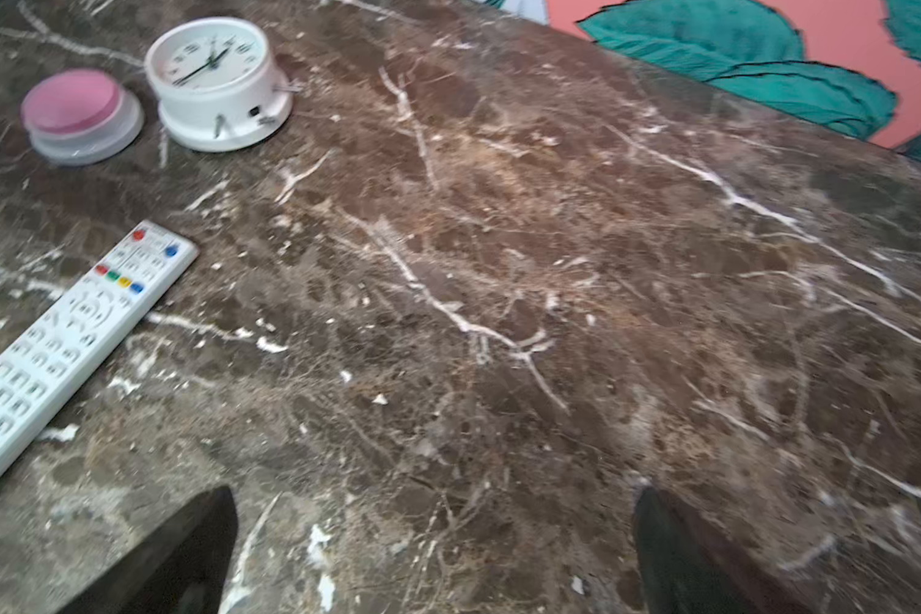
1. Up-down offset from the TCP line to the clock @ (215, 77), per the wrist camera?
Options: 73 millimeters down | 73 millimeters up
73 millimeters up
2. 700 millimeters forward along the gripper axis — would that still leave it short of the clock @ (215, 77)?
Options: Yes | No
No
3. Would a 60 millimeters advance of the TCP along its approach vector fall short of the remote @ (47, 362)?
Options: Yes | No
Yes
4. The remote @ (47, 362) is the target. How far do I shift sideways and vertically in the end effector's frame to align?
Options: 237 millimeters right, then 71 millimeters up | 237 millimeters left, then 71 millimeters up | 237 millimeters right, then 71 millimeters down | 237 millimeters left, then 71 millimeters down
237 millimeters left, then 71 millimeters down
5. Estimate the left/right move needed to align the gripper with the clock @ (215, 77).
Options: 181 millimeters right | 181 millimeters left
181 millimeters left
